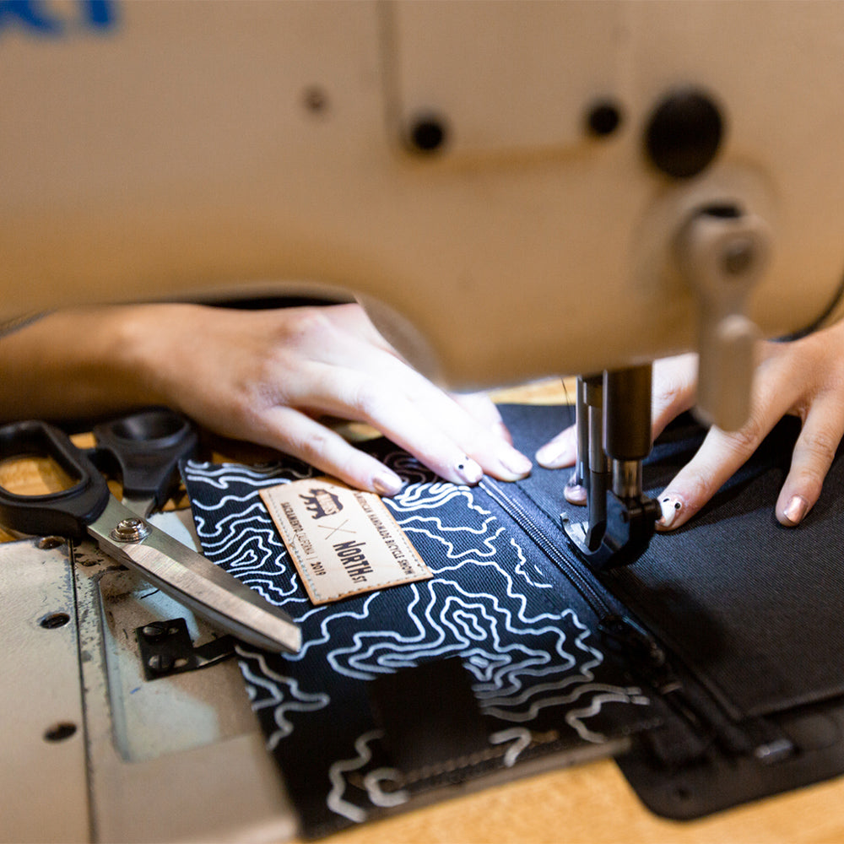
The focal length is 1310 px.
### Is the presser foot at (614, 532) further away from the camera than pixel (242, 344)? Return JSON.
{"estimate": false}

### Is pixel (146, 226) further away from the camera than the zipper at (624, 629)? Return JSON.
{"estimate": false}

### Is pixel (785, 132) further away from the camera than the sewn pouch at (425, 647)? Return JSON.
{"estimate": false}

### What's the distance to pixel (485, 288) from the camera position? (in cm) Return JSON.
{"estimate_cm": 41.3}

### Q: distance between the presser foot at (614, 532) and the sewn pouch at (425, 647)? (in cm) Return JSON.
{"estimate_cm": 8.2}

